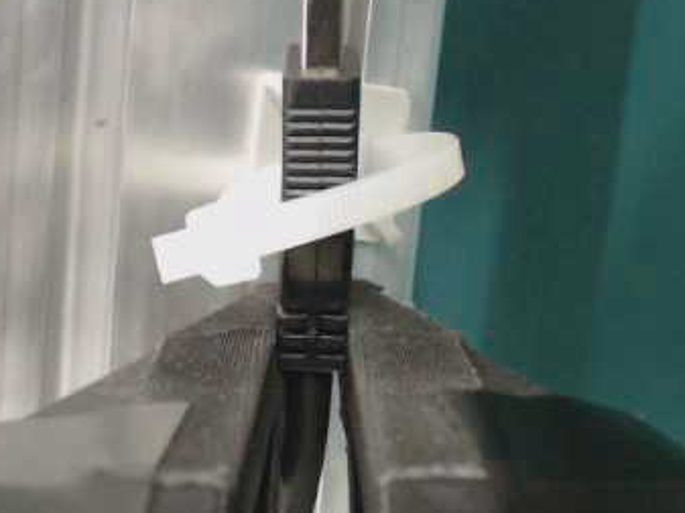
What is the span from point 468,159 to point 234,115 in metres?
0.06

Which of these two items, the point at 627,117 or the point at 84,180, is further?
the point at 627,117

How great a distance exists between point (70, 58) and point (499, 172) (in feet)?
0.26

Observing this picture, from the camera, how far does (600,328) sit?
22.2cm

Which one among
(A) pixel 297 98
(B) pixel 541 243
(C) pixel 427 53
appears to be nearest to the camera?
(A) pixel 297 98

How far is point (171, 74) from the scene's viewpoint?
0.536 feet

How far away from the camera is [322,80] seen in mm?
147

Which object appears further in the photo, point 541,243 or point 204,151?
point 541,243

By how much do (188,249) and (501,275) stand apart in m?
0.08

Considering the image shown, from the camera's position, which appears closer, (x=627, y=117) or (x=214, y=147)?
(x=214, y=147)

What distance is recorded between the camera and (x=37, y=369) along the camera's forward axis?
16.8cm

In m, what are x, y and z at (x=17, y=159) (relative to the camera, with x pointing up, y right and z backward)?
(0.012, -0.039, -0.160)

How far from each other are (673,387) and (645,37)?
6.0 cm

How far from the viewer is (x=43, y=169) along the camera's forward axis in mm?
162

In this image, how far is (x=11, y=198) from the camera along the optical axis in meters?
0.16

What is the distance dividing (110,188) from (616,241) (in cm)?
9.3

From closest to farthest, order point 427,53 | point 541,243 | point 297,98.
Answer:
point 297,98
point 427,53
point 541,243

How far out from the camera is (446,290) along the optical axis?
21.2 centimetres

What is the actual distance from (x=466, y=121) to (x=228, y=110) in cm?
5.4

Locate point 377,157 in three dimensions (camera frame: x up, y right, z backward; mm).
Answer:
(12, 4, -164)

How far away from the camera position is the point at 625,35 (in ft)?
0.70

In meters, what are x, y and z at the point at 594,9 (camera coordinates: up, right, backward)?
(0.039, 0.040, -0.211)

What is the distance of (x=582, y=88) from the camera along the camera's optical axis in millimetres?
213
